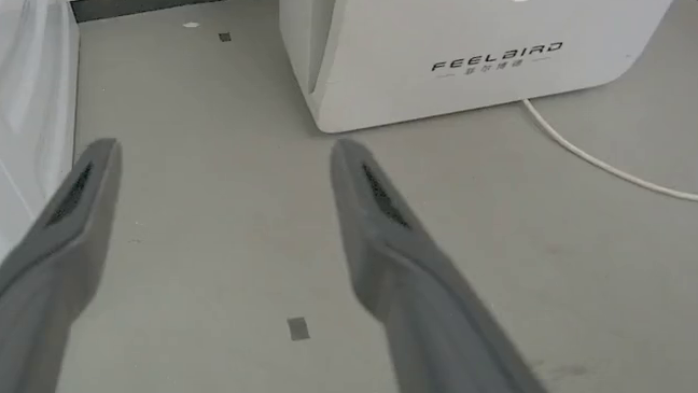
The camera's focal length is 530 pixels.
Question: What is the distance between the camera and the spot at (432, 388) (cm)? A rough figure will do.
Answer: 8

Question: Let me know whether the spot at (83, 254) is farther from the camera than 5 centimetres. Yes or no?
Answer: Yes

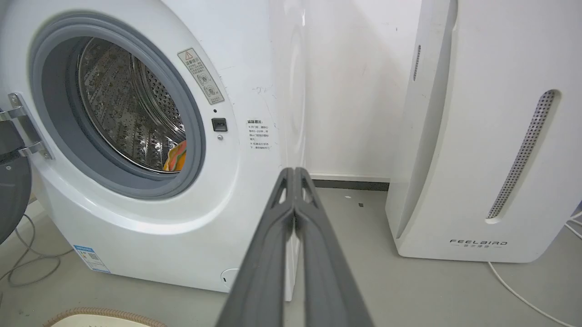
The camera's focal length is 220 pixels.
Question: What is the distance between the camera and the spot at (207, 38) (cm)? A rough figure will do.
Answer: 28

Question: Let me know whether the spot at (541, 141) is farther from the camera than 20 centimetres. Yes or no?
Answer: Yes

